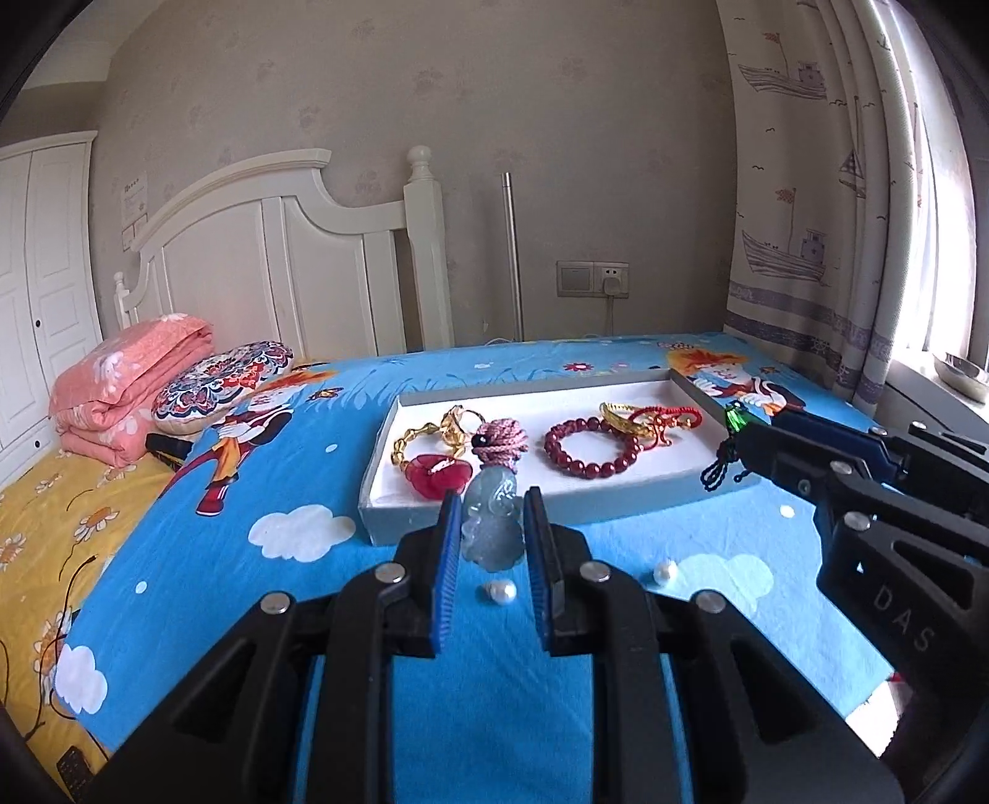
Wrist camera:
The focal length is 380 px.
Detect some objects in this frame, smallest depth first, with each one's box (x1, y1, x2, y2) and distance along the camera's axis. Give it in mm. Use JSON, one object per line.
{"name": "white pearl bead", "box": [653, 560, 679, 587], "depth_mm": 177}
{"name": "white pearl bead", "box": [483, 579, 517, 605], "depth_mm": 180}
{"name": "shallow gray box", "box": [359, 369, 760, 545], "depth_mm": 221}
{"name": "red heart-shaped object", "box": [405, 454, 472, 500], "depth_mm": 254}
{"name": "red string bracelet", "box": [628, 406, 703, 448], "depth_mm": 292}
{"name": "dark red bead bracelet", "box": [543, 417, 641, 479], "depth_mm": 294}
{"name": "gold bracelet", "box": [600, 403, 656, 439], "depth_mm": 314}
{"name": "gold bracelet", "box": [391, 405, 486, 472], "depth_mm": 320}
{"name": "patterned pillow", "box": [152, 341, 294, 435], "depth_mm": 579}

